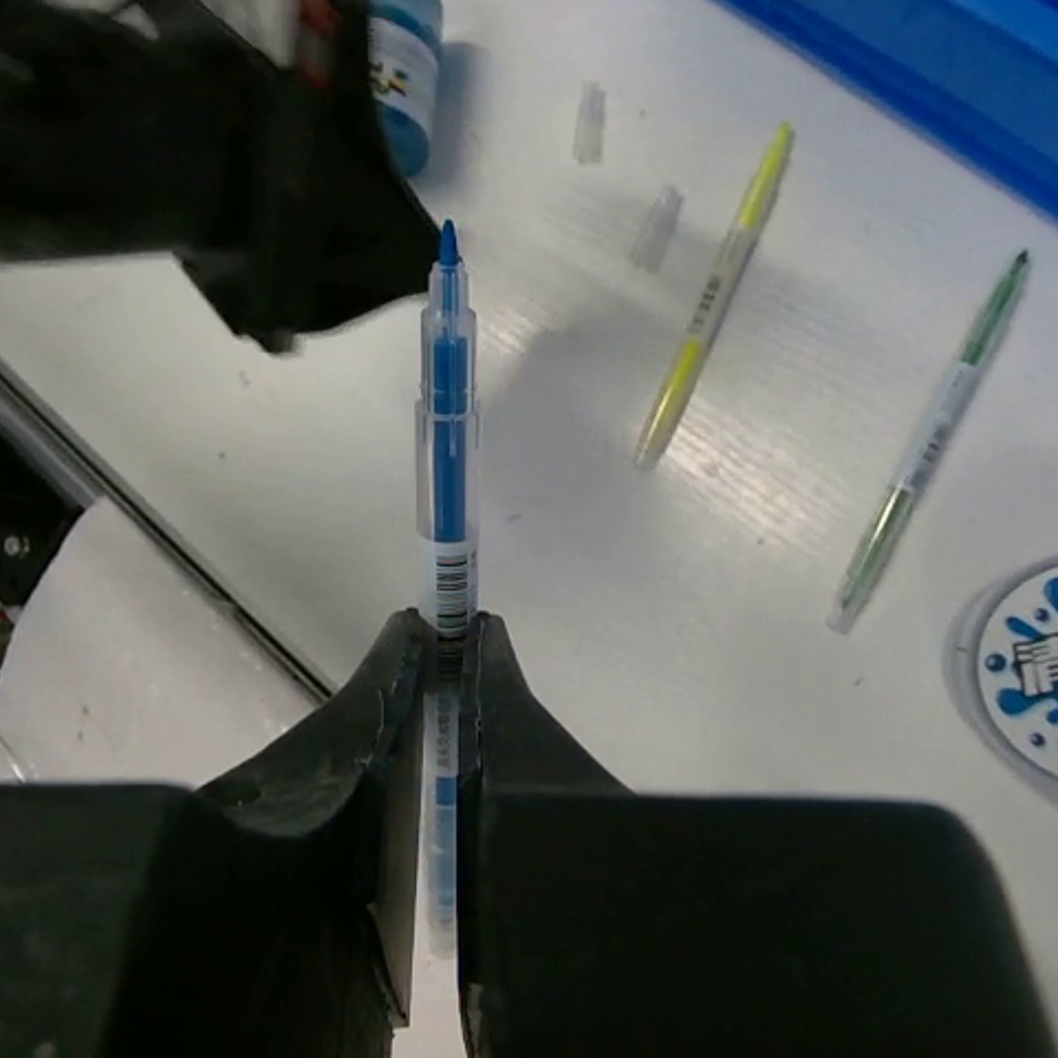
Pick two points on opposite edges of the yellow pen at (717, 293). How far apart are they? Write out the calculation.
True size ≈ 14.4 cm
Edge pixels: (642, 468), (790, 126)
Size in the image = sqrt((790 - 642)^2 + (468 - 126)^2) = 373 px
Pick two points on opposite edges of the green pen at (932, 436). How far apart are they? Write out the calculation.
True size ≈ 14.5 cm
Edge pixels: (835, 629), (1026, 252)
Size in the image = sqrt((1026 - 835)^2 + (629 - 252)^2) = 423 px
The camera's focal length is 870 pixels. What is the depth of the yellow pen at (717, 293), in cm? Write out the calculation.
Depth = focal length * true size / size in the image = 870 * 14.4 / 373 = 33.6 cm
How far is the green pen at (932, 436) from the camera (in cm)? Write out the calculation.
Depth = focal length * true size / size in the image = 870 * 14.5 / 423 = 29.8 cm
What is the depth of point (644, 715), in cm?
33.0
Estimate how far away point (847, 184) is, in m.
0.324
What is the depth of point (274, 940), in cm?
4.9
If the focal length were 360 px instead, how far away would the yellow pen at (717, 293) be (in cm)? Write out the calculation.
Depth = focal length * true size / size in the image = 360 * 14.4 / 373 = 13.9 cm
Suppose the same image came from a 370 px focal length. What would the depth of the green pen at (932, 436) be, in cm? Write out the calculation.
Depth = focal length * true size / size in the image = 370 * 14.5 / 423 = 12.7 cm
